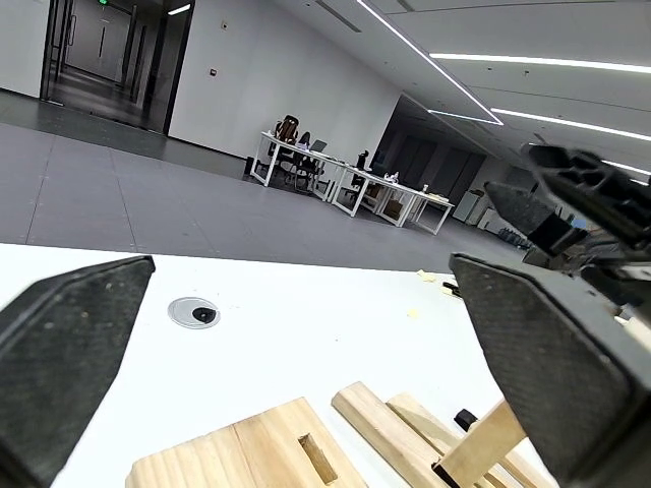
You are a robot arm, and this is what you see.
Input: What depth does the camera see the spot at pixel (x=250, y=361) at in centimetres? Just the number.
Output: 32.8
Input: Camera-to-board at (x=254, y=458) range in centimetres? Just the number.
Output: 21.6
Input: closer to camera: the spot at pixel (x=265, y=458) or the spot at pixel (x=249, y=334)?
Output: spot at pixel (x=265, y=458)
